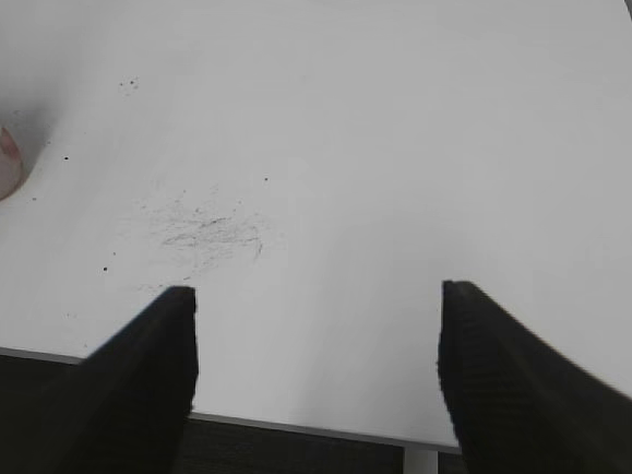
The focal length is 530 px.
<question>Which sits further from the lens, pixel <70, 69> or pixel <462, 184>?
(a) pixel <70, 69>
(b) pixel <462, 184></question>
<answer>(a) pixel <70, 69></answer>
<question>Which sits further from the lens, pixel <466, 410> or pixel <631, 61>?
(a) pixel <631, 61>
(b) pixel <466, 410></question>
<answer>(a) pixel <631, 61></answer>
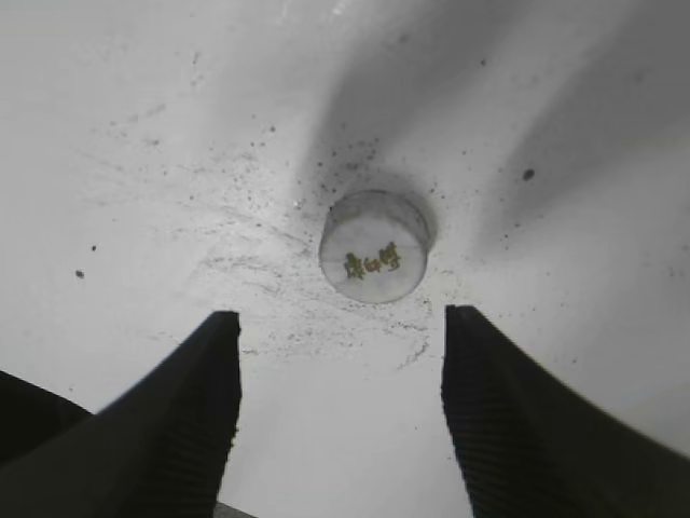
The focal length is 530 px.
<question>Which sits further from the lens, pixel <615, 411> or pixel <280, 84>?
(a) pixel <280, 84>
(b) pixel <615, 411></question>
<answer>(b) pixel <615, 411></answer>
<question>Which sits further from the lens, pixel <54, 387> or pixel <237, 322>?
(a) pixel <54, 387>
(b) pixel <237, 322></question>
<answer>(a) pixel <54, 387></answer>
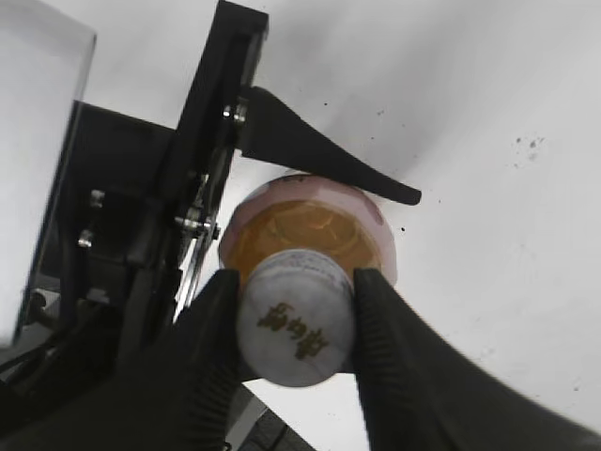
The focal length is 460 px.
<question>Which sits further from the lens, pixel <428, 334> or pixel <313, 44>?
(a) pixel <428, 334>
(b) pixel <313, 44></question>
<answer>(b) pixel <313, 44></answer>
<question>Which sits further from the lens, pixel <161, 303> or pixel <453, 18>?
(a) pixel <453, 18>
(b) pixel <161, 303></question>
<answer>(a) pixel <453, 18></answer>
